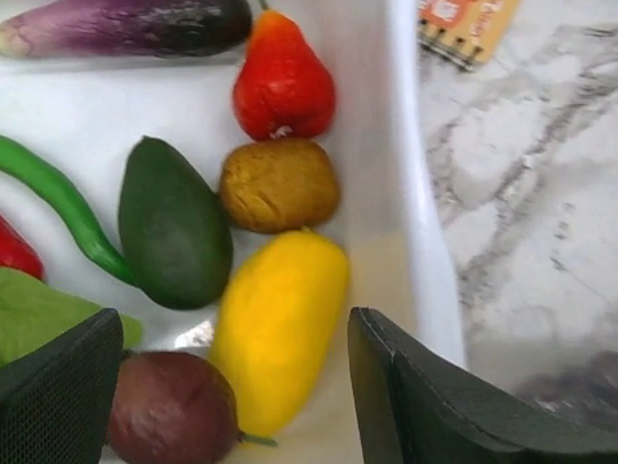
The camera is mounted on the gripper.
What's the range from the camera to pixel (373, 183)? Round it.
25 cm
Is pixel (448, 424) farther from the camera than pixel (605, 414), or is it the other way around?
Pixel (605, 414)
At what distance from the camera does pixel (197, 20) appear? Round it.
33 cm
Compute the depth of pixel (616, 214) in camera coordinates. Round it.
36 cm
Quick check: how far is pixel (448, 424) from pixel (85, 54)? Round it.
33 cm
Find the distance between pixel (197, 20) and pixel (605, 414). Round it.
30 cm
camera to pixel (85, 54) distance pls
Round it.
34 cm
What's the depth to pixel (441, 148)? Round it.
36 cm
